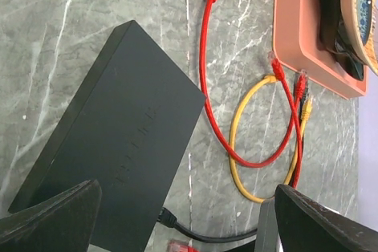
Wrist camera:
(1) If the hand keeps moving straight where it points, how far until the fingertips are level with the switch at pixel 115,146? Tell me briefly.
Solution: The switch at pixel 115,146 is 6.4 centimeters ahead.
(2) Looking at the image, how far left or right of the fingertips is the switch at pixel 115,146? Tell me briefly.
Solution: I'd say 5.4 centimeters left.
